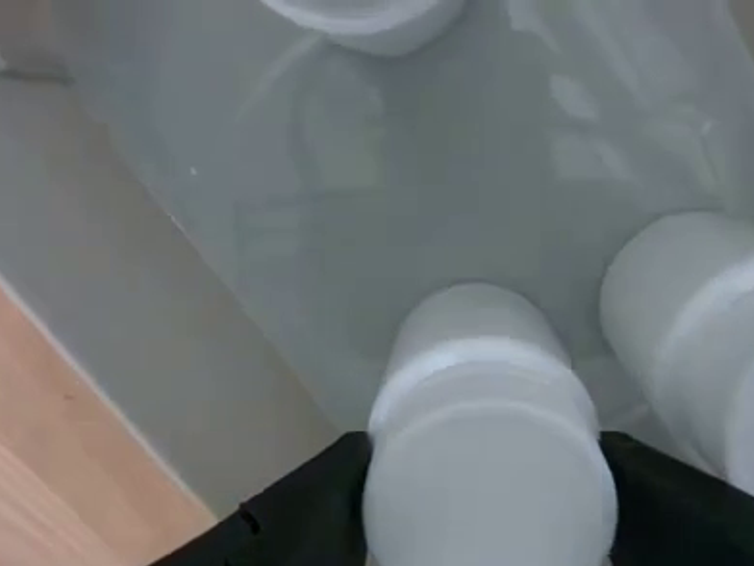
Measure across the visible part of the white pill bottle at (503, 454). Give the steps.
Physical size ~ 3.0 cm
Edge pixels: (374, 454), (603, 454)
Size in pixels = 603 - 374 = 229 px
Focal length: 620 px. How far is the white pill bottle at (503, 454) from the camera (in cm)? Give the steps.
Distance from the camera = focal length * physical size / size in pixels = 620 * 3.0 / 229 = 8.1 cm
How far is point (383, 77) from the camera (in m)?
0.132
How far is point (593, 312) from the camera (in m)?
0.147
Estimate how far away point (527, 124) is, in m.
0.134
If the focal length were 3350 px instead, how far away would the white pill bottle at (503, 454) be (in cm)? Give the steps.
Distance from the camera = focal length * physical size / size in pixels = 3350 * 3.0 / 229 = 43.9 cm
